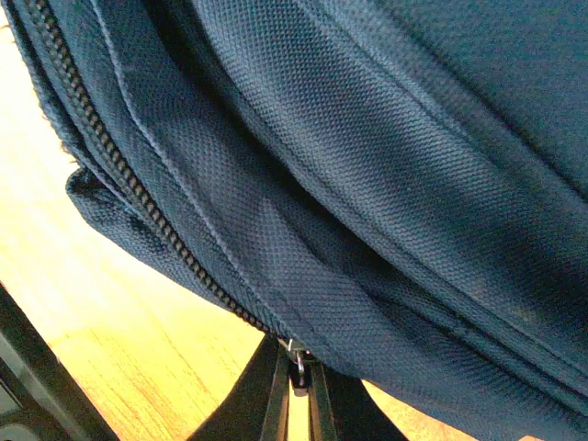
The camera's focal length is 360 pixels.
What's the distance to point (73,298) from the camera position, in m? 0.158 meters.
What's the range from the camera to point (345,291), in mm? 73 millimeters.
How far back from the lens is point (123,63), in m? 0.071 meters.
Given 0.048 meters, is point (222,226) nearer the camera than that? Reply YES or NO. NO.
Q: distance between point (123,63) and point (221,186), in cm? 3.1 centimeters.
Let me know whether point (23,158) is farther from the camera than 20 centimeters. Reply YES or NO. NO.
